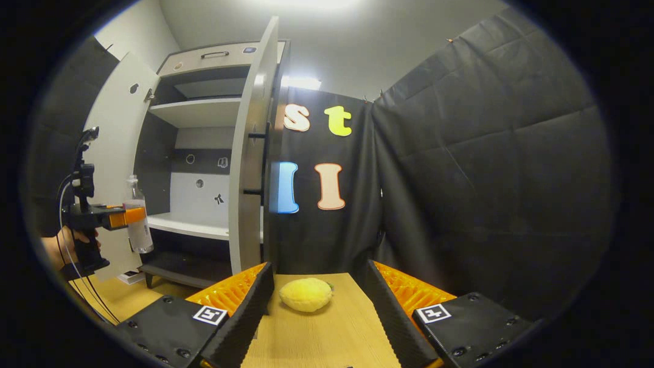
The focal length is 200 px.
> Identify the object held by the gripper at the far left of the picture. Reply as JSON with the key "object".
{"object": "clear bottle"}
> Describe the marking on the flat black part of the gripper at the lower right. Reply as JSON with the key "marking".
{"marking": "black and white square fiducial marker"}
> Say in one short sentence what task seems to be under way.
A gripper seems to be reaching for a yellow object on a wooden surface.
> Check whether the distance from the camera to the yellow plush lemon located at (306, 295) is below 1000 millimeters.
yes
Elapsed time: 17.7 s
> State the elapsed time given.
17.7 s
